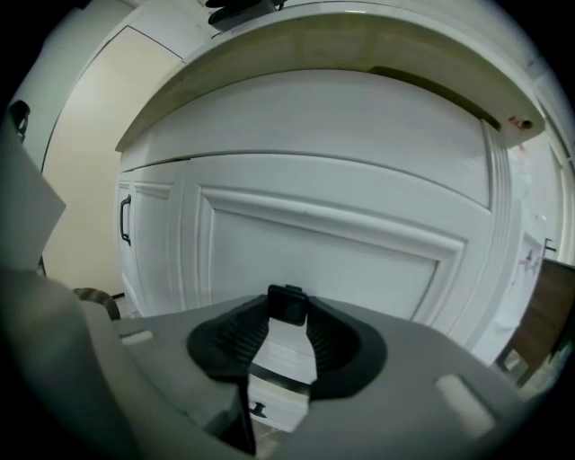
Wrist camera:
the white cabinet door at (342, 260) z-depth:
8.3 centimeters.
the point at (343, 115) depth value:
7.3 centimeters.
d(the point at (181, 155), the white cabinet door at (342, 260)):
19.8 centimeters.
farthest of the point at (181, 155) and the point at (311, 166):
The point at (181, 155).
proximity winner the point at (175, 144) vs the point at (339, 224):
The point at (339, 224).
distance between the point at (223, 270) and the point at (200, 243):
3.7 centimeters.
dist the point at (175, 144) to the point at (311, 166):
18.0 centimeters.
